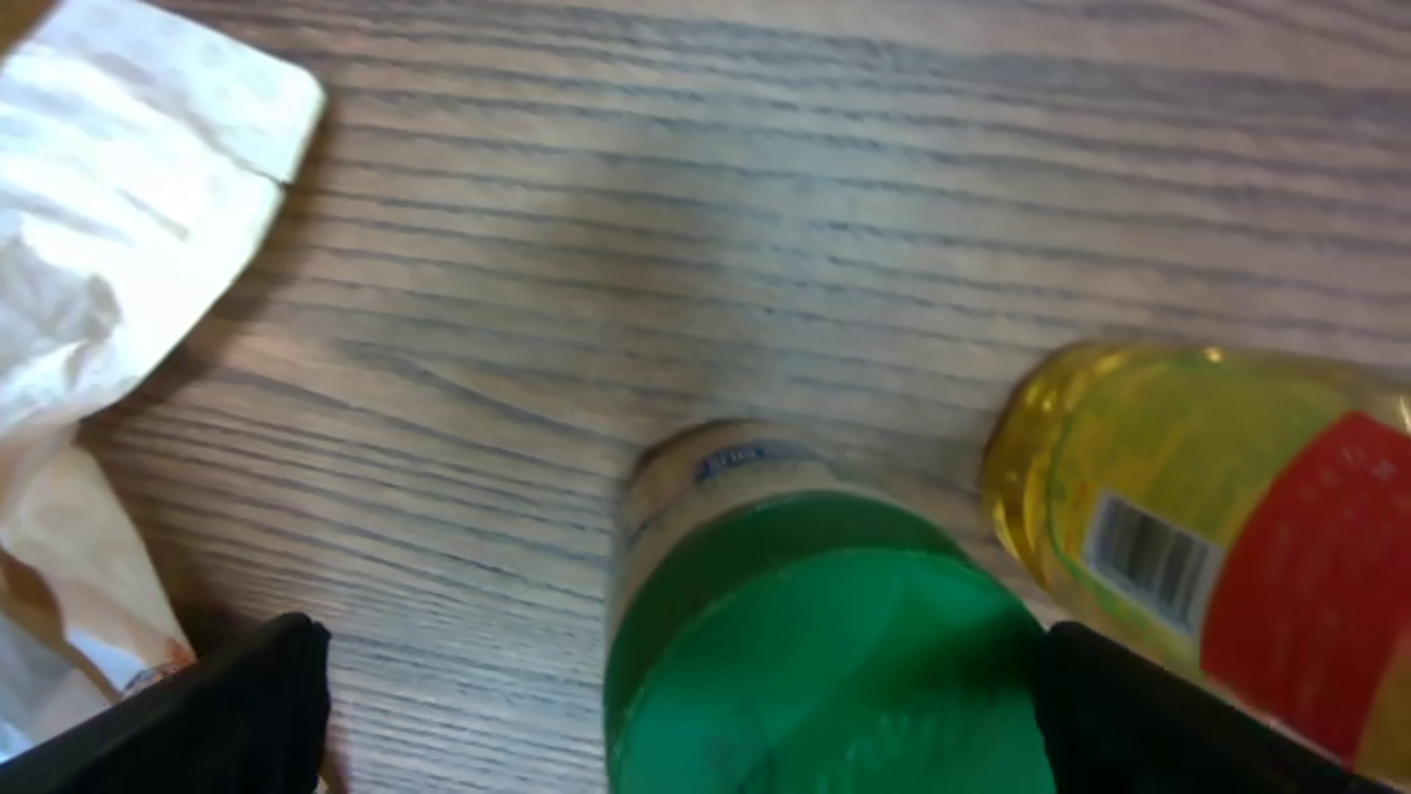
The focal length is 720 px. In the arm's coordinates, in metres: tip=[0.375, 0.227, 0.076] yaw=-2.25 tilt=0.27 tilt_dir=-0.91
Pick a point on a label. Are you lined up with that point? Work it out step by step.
Label: pixel (1310, 605)
Where the gripper would land: (697, 656)
Gap right in the picture: about 0.077 m
Gap up in the picture: about 0.010 m
Picture right, in the arm's axes = (cos(yaw), sin(yaw)) = (cos(-2.25), sin(-2.25)) = (-0.628, -0.778)
Picture up, in the arm's axes = (-sin(yaw), cos(yaw)) = (0.778, -0.628)
Move = gap right * picture right + gap up * picture up = 0.077 * (-0.628, -0.778) + 0.010 * (0.778, -0.628) = (-0.041, -0.066) m
Target = tip + move = (0.375, 0.227) + (-0.041, -0.066) = (0.334, 0.161) m
Length of the move = sqrt((-0.041)^2 + (-0.066)^2) = 0.078 m
Lined up (within 0.02 m)? 0.078 >= 0.02, so no
